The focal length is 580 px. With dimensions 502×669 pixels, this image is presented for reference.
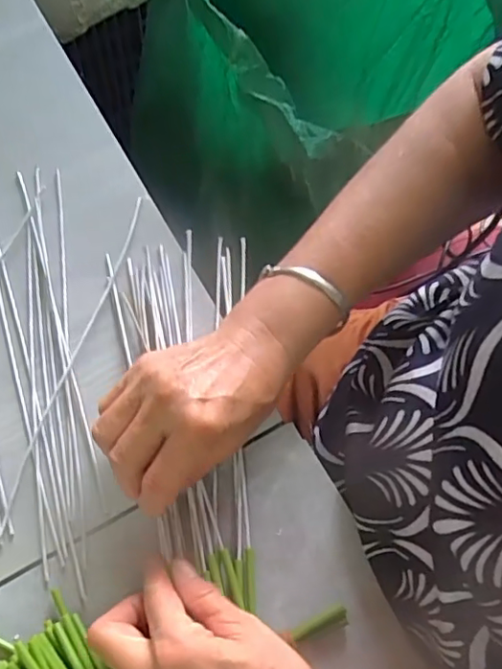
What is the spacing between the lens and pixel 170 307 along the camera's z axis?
1.308ft

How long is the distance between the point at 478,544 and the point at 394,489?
2.84 inches

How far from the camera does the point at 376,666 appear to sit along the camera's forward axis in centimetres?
34.3

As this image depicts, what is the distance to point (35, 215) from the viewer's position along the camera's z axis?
1.344 ft

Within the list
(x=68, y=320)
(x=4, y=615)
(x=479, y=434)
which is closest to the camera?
(x=479, y=434)

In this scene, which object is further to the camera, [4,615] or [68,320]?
[68,320]

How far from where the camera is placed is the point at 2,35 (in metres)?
0.450

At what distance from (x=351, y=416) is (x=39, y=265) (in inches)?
9.40

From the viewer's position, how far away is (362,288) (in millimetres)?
372

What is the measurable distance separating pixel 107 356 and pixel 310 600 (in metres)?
0.207

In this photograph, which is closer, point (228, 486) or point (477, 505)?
point (477, 505)

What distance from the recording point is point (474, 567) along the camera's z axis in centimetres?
26.7

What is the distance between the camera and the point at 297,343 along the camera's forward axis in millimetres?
354

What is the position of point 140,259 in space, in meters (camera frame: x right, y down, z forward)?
(-0.079, -0.050, 0.410)

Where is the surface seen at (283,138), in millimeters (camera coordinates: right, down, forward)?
(27, -183, 601)

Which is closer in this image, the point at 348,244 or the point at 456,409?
the point at 456,409

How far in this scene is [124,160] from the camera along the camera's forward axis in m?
0.434

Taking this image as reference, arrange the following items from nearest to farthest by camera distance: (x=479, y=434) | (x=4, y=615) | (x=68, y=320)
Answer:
(x=479, y=434) → (x=4, y=615) → (x=68, y=320)

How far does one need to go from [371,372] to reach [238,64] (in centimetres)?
29.1

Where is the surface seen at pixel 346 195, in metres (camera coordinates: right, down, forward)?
(0.058, -0.085, 0.395)

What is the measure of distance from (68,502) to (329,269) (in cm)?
22.0

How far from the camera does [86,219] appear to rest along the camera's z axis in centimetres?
41.9
